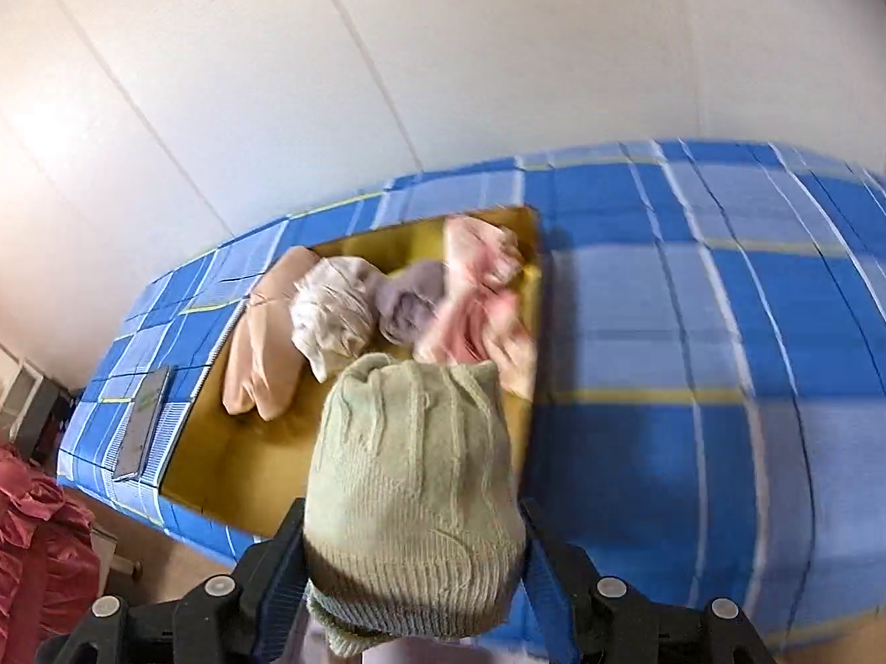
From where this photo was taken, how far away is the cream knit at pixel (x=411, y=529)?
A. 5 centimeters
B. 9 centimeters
B
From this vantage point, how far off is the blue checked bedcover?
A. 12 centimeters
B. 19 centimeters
B
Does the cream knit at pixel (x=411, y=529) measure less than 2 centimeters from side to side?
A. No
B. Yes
A
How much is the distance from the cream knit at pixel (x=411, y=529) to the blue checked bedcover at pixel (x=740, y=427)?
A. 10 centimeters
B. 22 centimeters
B
